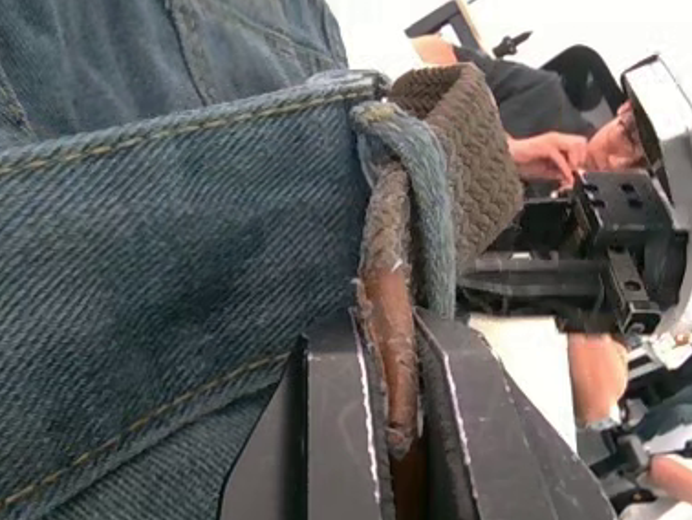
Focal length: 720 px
Operator: How far is pixel (621, 229) from where the picture was taken in meters?
Robot: 0.25 m
Operator: Looking at this photo, what's the depth of pixel (458, 354) in meters?
Robot: 0.08 m
Operator: Less than 0.2 m from the camera: is that where pixel (429, 314) is?
Robot: yes
Operator: Estimate how far from the lens pixel (207, 48) is. Measure in meters.
Robot: 0.22 m
Operator: Is pixel (6, 141) more than 0.064 m from where the picture was taken?
Robot: yes
Operator: What's the z-distance of pixel (244, 215) from the camera in meters?
Robot: 0.11 m
